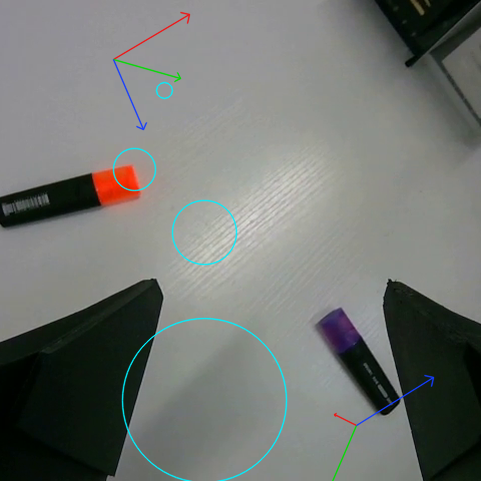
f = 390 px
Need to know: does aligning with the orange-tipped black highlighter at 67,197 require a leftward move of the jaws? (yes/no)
Yes
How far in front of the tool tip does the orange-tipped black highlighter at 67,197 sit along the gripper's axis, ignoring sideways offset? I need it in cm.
14.2 centimeters
